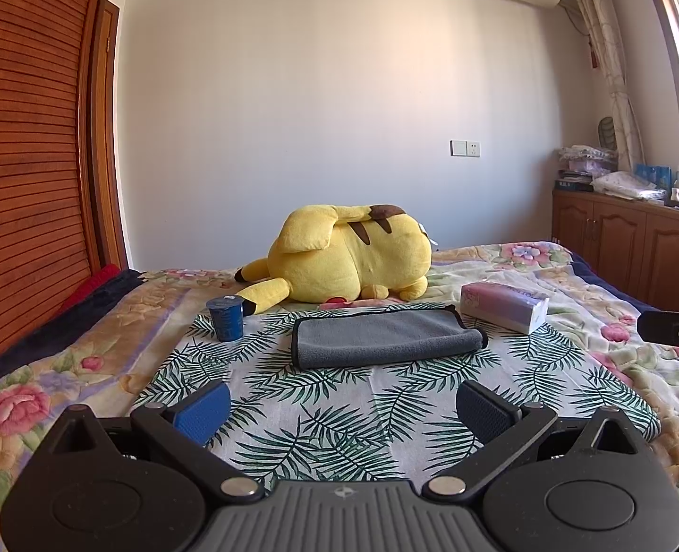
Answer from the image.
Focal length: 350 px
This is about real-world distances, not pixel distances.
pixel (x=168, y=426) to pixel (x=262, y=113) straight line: 1.798m
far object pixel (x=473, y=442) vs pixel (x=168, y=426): Pixel (x=473, y=442)
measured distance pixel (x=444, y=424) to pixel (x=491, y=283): 0.349m
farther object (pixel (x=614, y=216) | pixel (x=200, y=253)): Pixel (x=200, y=253)
